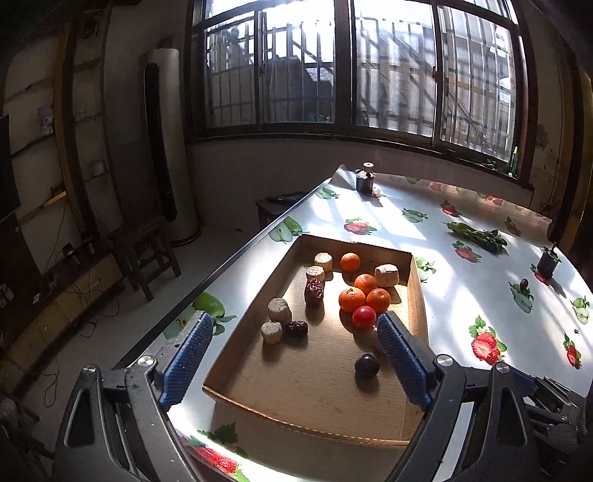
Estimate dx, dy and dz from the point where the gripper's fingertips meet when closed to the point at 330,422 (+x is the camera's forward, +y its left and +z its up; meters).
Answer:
(0.042, -0.034, -0.133)

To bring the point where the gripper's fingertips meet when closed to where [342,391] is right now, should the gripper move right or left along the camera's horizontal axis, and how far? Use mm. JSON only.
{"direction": "right", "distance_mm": 50}

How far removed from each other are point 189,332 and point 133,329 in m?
1.41

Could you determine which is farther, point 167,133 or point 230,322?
point 167,133

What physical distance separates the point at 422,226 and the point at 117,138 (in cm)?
196.1

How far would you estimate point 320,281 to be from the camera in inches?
12.51

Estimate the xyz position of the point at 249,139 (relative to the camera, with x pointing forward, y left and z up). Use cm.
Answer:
(151.9, 33.7, 80.7)

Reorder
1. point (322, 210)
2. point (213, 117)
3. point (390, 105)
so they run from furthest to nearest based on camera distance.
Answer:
point (213, 117), point (390, 105), point (322, 210)

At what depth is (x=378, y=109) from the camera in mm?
1204

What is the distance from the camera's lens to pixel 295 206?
554 mm

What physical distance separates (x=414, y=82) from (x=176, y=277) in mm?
2101

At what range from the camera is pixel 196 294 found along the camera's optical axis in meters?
0.30

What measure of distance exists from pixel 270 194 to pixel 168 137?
37.50 inches

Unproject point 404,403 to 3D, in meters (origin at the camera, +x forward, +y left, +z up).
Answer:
(0.179, -0.115, -0.162)

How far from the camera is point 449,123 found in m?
1.02

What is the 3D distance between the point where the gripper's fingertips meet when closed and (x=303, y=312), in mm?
176

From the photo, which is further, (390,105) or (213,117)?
(213,117)

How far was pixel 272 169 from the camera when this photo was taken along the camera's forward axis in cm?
156.7

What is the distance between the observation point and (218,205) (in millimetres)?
1949

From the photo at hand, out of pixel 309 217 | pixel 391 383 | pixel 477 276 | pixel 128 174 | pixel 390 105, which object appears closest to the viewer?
pixel 391 383

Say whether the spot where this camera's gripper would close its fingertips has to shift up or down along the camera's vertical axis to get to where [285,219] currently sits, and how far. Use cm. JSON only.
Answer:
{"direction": "up", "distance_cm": 9.8}

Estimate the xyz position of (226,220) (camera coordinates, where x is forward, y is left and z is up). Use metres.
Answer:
(2.007, 0.628, 0.263)

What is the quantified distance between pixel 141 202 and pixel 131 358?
1.77m

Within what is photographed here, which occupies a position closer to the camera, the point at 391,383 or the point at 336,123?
the point at 391,383

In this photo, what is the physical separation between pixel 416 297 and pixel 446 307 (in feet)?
0.23

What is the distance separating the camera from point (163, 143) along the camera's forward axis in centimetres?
138.4

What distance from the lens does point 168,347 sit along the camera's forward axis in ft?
0.26
